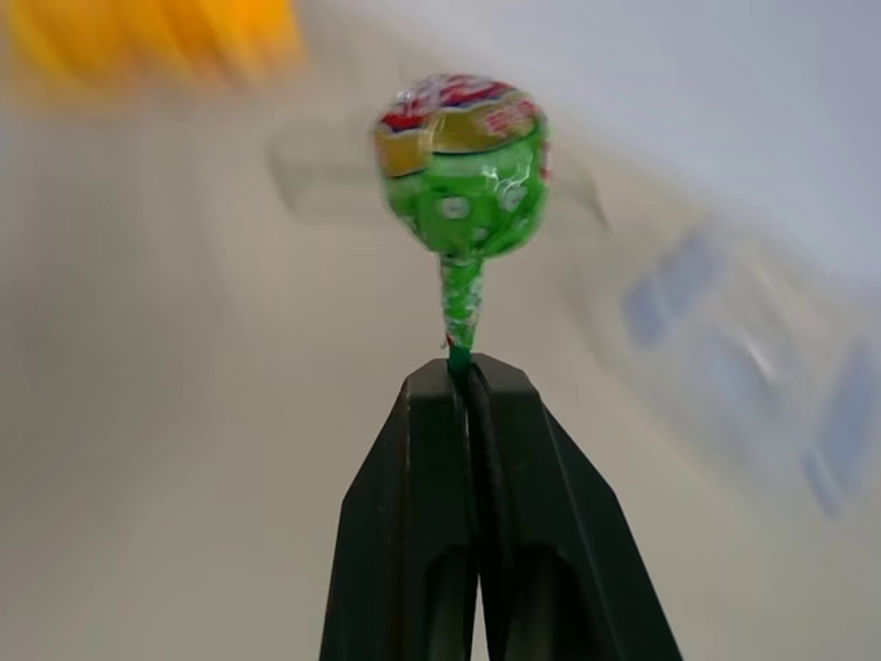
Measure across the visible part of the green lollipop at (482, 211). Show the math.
Physical size ≈ 2.4 cm
Edges: (415, 236), (546, 188)
Size in the image = √((546 − 415)² + (236 − 188)²) = 140 px
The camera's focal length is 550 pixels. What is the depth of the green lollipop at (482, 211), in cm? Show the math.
Distance = focal length × physical size / size in the image = 550 × 2.4 / 140 = 9.4 cm
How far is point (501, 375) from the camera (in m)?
0.085
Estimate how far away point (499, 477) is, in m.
0.066
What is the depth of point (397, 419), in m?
0.075
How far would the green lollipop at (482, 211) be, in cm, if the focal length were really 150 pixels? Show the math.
Distance = focal length × physical size / size in the image = 150 × 2.4 / 140 = 2.6 cm
